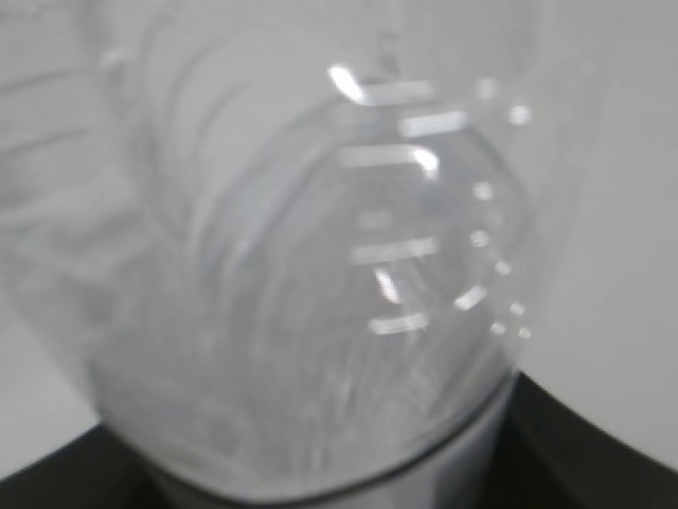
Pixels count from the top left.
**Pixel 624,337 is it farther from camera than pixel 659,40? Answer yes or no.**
no

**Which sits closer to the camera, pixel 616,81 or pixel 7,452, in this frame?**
pixel 7,452

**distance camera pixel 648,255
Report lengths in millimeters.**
approximately 267 mm

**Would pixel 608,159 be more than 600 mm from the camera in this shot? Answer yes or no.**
no

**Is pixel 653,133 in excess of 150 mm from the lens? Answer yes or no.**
yes

